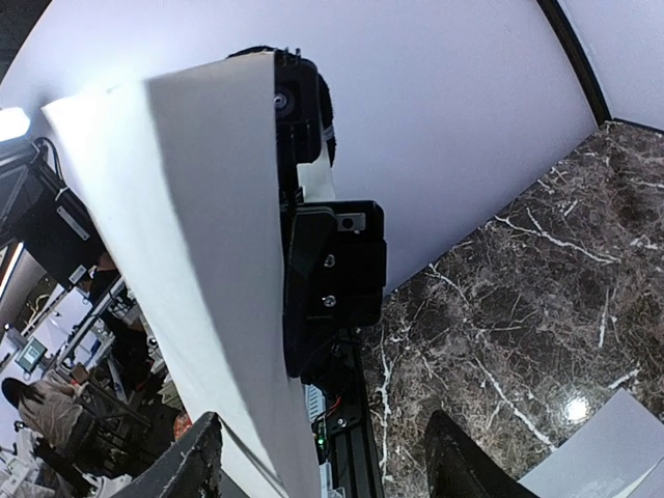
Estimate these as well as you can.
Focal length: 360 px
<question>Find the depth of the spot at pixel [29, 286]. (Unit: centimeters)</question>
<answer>349.8 centimeters</answer>
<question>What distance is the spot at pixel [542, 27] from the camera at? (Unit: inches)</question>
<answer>20.6 inches</answer>
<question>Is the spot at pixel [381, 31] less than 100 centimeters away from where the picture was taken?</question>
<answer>yep</answer>
